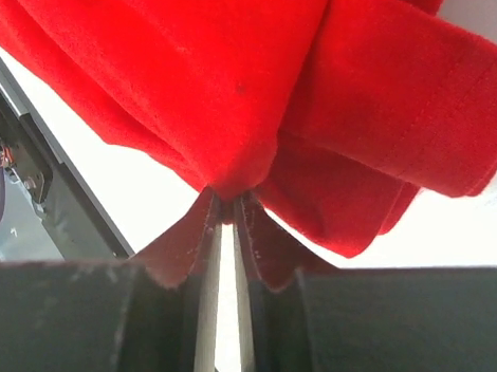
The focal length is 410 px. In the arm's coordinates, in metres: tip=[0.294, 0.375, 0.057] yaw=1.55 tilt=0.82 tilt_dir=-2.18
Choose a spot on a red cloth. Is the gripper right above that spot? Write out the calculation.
Red cloth: pixel (242, 33)
Where the gripper would land: (294, 148)
Gap right in the picture ≈ 0.008 m, after correcting for the viewing angle (in raw pixels, the point is left of the landing spot)
Gap up in the picture ≈ 0.058 m
Picture right, in the arm's axes = (cos(yaw), sin(yaw)) = (cos(1.55), sin(1.55)) = (0.021, 1.000)
Picture up, in the arm's axes = (-sin(yaw), cos(yaw)) = (-1.000, 0.021)
Move = gap right * picture right + gap up * picture up = 0.008 * (0.021, 1.000) + 0.058 * (-1.000, 0.021) = (-0.058, 0.009) m
Goal = tip + move = (0.294, 0.375) + (-0.058, 0.009) = (0.236, 0.384) m
Length of the move = sqrt((-0.058)^2 + 0.009^2) = 0.059 m
Lined up (within 0.02 m)? 0.059 >= 0.02, so no
